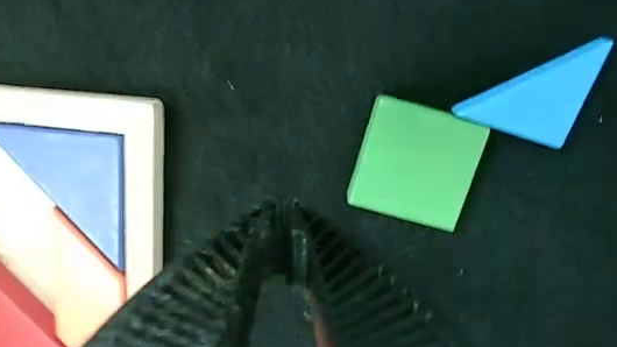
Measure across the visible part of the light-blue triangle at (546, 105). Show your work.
True span ≈ 2.5 cm
Opposite edges: (530, 70), (564, 143)
Apparent span = √((564 - 530)² + (143 - 70)²) = 81 px
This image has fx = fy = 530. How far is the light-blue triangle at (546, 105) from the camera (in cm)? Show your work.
Distance = focal length × true span / apparent span = 530 × 2.5 / 81 = 16.4 cm
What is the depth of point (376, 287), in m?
0.101
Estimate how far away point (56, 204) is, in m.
0.178
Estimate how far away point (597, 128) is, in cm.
16.7
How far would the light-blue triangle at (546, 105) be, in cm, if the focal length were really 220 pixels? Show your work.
Distance = focal length × true span / apparent span = 220 × 2.5 / 81 = 6.8 cm
